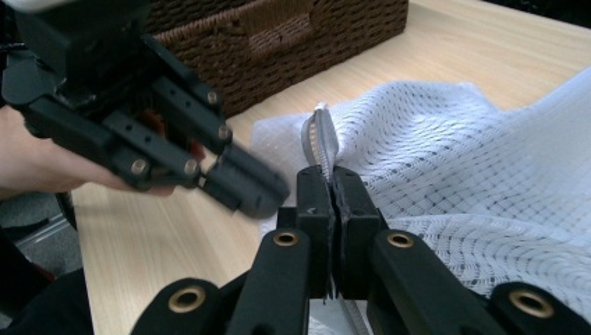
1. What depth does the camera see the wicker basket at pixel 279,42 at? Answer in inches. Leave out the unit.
13.3
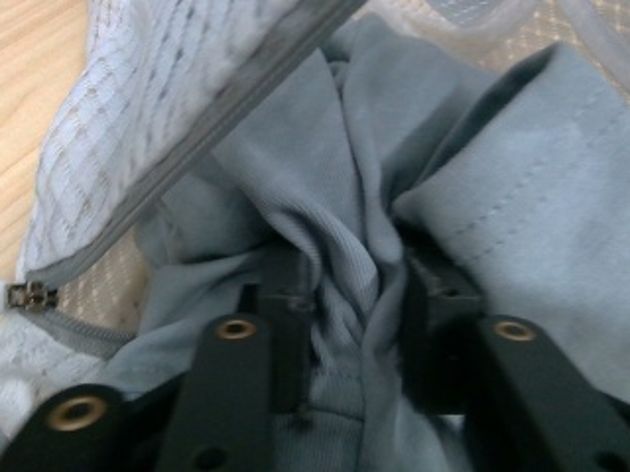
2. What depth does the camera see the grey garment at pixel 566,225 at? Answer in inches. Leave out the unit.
3.4
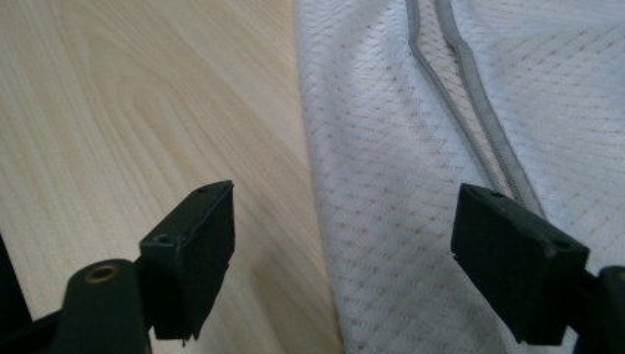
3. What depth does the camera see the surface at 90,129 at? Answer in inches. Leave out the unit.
5.6
